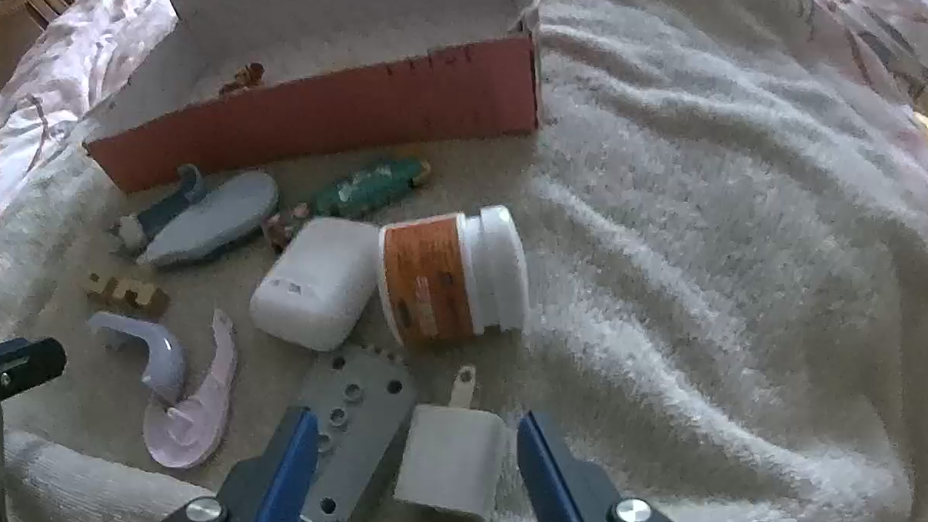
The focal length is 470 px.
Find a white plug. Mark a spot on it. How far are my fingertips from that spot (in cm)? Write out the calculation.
Where the fingertips would meet: pixel (417, 428), depth ≈ 12.9 cm
White plug: pixel (453, 457), depth ≈ 12.2 cm
Forward = object depth - fingertip depth = 12.2 - 12.9 = -0.7 cm
Right of the fingertips ≈ 1.0 cm
Down from the fingertips ≈ 0.6 cm
Distance = √(forward² + right² + down²) = √((-0.7)² + 1.0² + 0.6²) = 1.4 cm
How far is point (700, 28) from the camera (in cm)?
24.3
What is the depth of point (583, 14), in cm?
26.8
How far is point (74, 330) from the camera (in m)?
0.22
